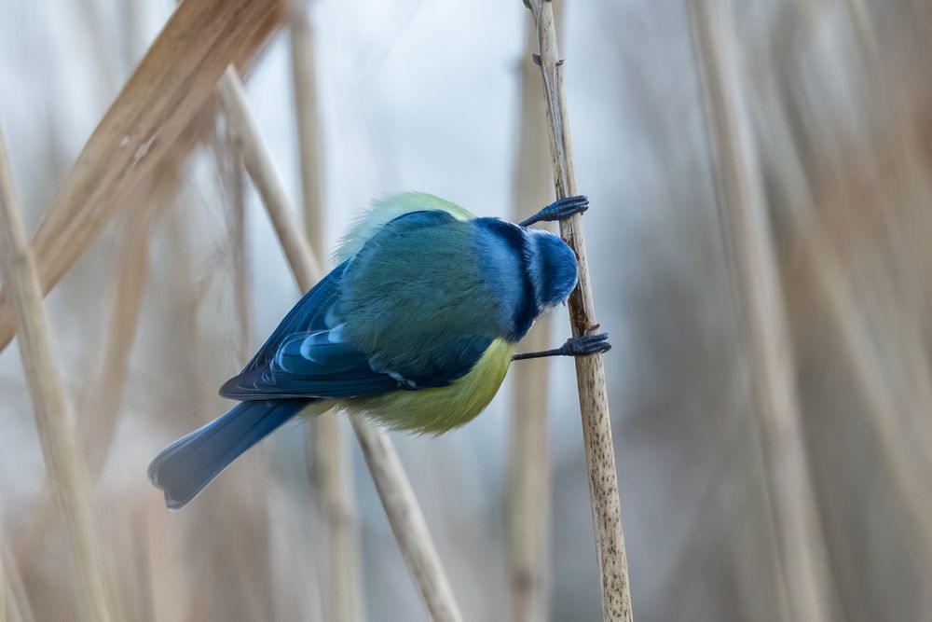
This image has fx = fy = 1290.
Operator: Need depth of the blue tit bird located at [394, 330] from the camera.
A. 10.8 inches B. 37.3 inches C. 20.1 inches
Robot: A
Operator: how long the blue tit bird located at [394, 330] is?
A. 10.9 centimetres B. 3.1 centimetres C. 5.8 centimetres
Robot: A
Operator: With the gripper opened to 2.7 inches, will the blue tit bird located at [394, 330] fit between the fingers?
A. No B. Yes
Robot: B
